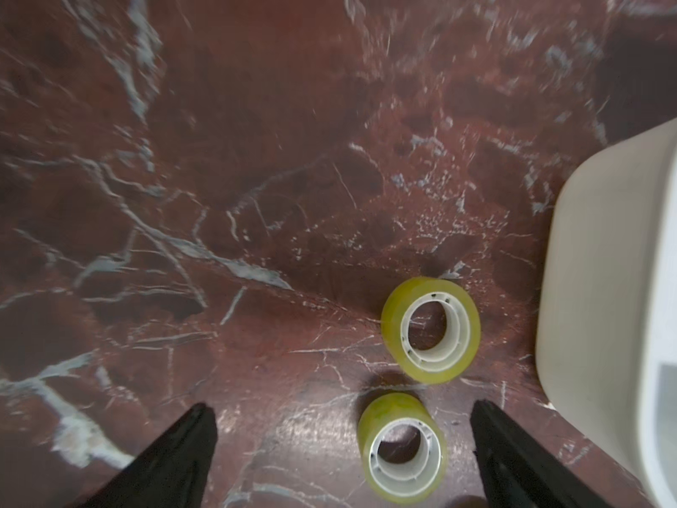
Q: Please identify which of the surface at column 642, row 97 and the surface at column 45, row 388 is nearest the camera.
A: the surface at column 45, row 388
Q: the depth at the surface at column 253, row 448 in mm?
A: about 148 millimetres
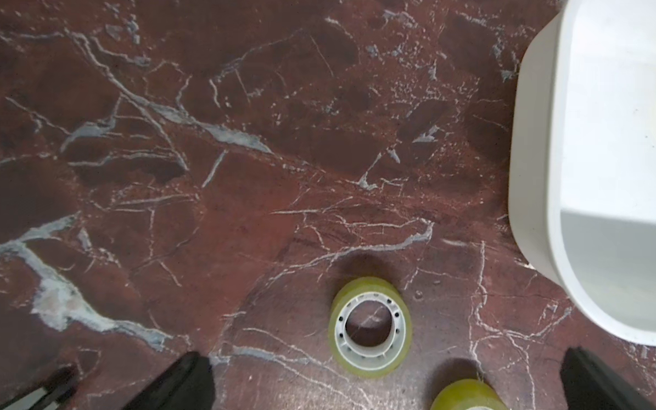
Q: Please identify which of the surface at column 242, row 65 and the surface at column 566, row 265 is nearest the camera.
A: the surface at column 566, row 265
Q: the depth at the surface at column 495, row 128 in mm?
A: about 201 millimetres
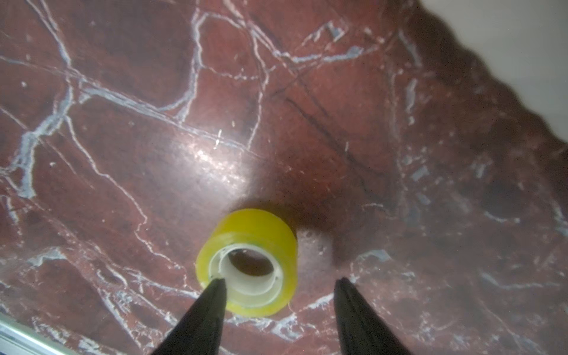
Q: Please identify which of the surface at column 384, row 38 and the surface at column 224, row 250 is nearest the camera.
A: the surface at column 384, row 38
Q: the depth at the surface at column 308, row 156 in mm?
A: about 89 millimetres
